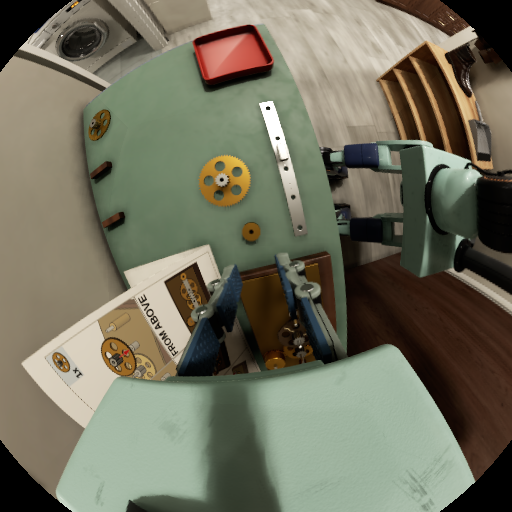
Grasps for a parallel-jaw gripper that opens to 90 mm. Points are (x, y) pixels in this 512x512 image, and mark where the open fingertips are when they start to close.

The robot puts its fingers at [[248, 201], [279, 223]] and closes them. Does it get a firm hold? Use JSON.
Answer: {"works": false, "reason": "misses"}

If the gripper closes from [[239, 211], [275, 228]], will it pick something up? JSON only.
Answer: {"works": false, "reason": "slips"}

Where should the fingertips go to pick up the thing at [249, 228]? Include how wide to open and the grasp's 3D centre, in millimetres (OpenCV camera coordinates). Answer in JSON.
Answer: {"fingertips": [[235, 226], [267, 234]], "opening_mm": 49, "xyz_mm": [-7, -38, 278]}

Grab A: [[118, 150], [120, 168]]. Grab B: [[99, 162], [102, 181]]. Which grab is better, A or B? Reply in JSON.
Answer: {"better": "B", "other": "misses"}

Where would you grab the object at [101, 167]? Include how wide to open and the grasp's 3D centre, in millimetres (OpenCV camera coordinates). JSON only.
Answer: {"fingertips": [[101, 162], [104, 178]], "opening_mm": 35, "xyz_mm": [-282, -157, 244]}

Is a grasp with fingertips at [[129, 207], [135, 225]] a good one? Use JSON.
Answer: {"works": false, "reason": "misses"}

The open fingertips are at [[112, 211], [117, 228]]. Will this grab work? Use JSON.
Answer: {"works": true}

